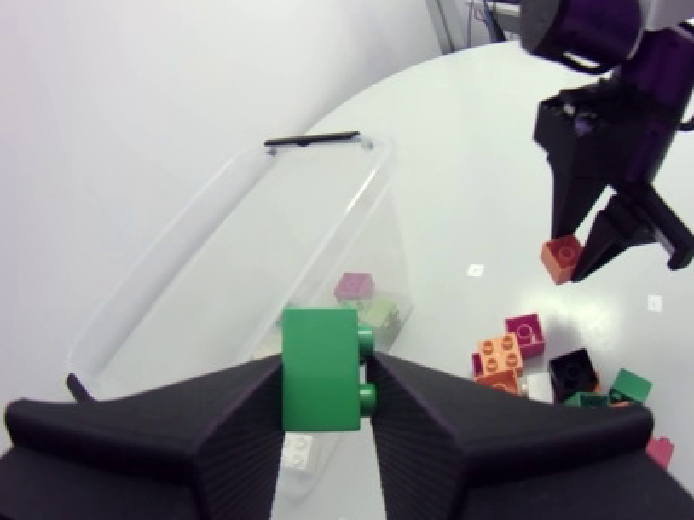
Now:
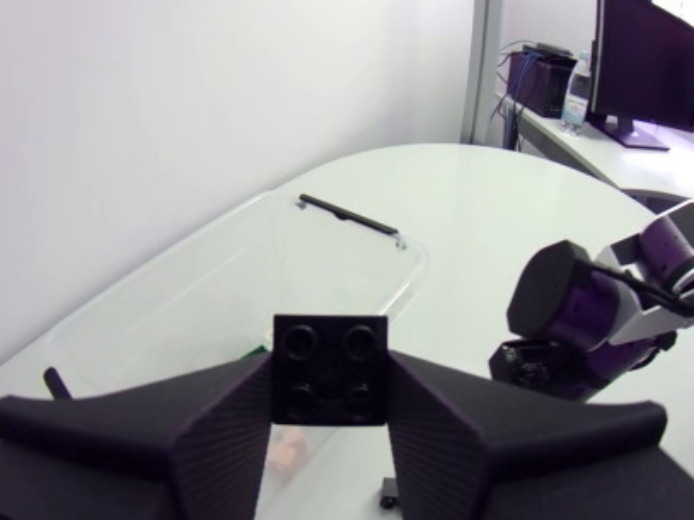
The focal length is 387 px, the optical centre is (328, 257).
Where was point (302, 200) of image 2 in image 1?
[269, 145]
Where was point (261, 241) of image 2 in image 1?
[249, 200]
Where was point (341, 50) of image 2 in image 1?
[288, 12]
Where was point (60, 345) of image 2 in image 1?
[82, 352]
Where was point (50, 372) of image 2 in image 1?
[71, 378]
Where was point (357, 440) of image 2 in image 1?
hidden
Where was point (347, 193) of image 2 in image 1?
hidden
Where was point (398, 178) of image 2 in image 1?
[389, 107]
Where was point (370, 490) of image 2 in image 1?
hidden
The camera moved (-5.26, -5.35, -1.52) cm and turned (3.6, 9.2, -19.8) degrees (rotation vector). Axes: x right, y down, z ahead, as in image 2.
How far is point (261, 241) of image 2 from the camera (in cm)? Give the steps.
Match in image 1: (249, 200)
Lens distortion: small
With the camera's turn undone = (249, 200) rotated by (-3.6, -9.2, 19.8) degrees = (205, 187)
Disparity in x = 205 - 261 = -56 px
Pixels from centre = 205 - 328 = -123 px
Depth = (focal length · move right - pixels from centre · move ahead) / disparity = (387 · (-5.26) - (-123) · (-1.52)) / (-56) = (-2035.62 - 186.96) / (-56) = -2222.58 / (-56) = 39.7 cm
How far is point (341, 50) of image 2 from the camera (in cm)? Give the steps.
Match in image 1: (288, 12)
Lens distortion: too large to triangulate
Estimated depth ≈ 76.2 cm
